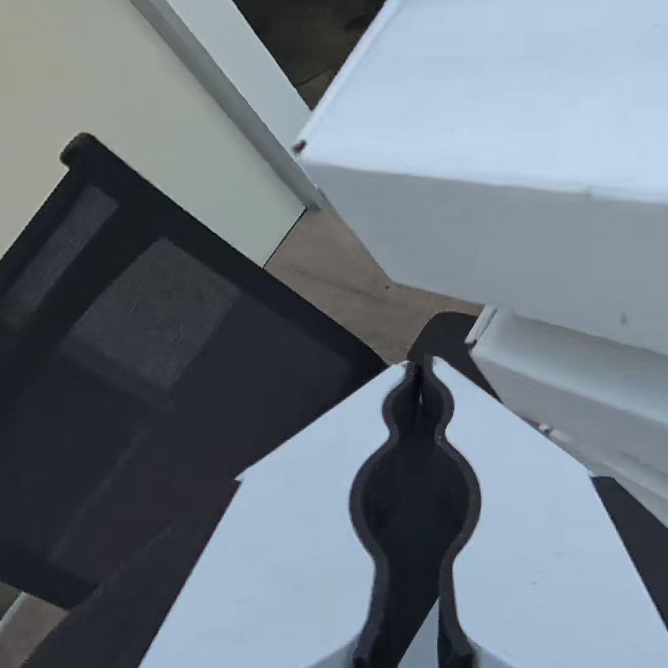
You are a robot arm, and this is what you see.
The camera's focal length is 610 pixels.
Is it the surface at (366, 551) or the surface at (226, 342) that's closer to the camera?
The surface at (366, 551)
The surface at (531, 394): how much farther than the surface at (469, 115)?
Approx. 9.3 cm
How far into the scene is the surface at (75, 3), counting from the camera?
Approx. 194.1 cm
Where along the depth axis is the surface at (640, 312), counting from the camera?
Approx. 12.0 cm
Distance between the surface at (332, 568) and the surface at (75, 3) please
Approx. 217.4 cm
